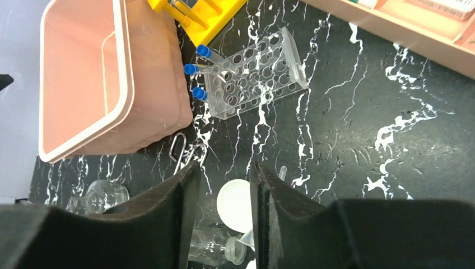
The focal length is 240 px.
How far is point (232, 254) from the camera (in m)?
0.294
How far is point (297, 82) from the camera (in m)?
0.286
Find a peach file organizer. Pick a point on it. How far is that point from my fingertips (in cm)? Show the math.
Where the fingertips would meet: pixel (224, 165), depth ≈ 14.9 cm
Peach file organizer: pixel (86, 31), depth ≈ 47.0 cm
Forward = object depth − fingertip depth = 47.0 − 14.9 = 32.1 cm
Right of the fingertips ≈ -28.8 cm
Down from the fingertips ≈ -22.4 cm
Total distance = √(forward² + right² + down²) = √(32.1² + (-28.8)² + (-22.4)²) = 48.6 cm
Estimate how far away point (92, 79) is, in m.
0.460
